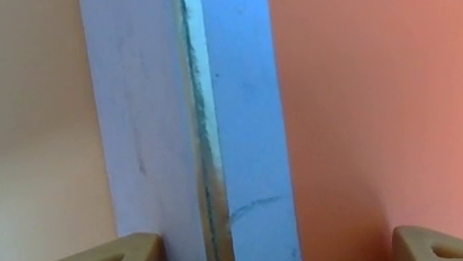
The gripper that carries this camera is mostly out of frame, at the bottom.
How should the jaws travel relative to themselves to get to the paper @ column 459, row 16? -> right by 36 mm / up by 37 mm / forward by 24 mm
